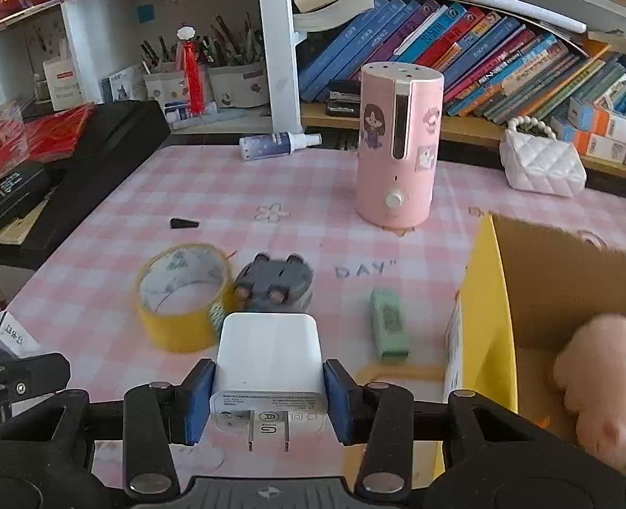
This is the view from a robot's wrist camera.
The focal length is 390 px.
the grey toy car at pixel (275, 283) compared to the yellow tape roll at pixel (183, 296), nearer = grey toy car
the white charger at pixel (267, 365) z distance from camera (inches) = 5.1
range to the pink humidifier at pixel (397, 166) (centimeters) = 37.5
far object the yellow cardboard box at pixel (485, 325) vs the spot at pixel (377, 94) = spot at pixel (377, 94)
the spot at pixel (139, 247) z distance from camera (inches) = 15.9
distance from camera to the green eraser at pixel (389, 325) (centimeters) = 29.6
